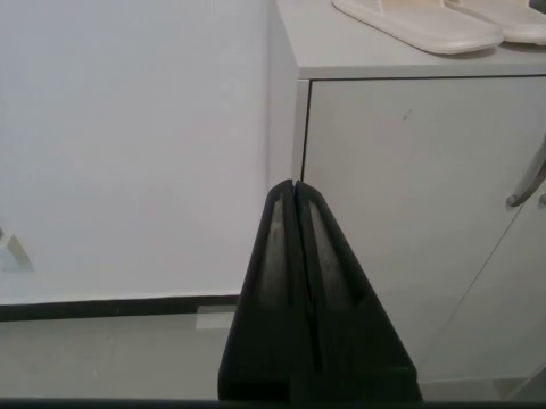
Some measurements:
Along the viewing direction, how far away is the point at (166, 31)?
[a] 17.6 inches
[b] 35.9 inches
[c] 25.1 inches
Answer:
[a] 17.6 inches
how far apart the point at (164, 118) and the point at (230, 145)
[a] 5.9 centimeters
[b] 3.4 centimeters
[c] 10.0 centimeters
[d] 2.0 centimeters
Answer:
[c] 10.0 centimeters
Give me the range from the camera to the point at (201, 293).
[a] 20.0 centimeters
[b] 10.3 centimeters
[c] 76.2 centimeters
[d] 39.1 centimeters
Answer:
[c] 76.2 centimeters
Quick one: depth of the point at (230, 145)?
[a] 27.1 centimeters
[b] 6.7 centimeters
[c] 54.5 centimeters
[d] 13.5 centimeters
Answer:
[c] 54.5 centimeters
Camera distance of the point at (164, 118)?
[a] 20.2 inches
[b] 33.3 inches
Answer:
[a] 20.2 inches
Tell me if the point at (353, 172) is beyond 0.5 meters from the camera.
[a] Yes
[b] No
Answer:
[b] No
